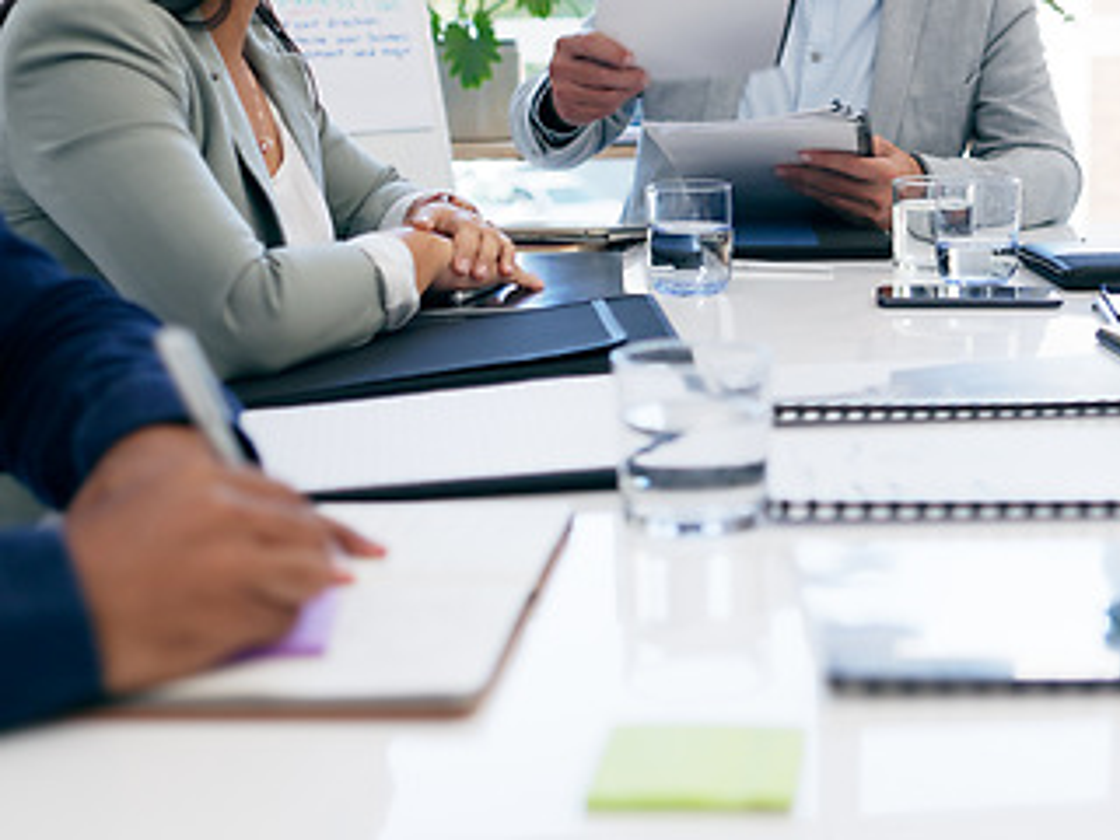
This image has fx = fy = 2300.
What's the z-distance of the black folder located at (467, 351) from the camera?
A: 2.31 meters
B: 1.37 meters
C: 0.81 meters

B

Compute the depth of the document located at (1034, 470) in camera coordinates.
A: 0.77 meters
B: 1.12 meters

B

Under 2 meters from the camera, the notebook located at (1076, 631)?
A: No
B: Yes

B

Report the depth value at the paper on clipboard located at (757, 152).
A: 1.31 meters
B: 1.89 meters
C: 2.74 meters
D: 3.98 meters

B

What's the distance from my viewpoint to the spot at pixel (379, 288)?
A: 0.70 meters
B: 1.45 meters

B

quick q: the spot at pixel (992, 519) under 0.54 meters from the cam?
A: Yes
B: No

B

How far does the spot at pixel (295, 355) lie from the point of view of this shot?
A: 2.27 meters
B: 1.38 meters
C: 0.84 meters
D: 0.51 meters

B

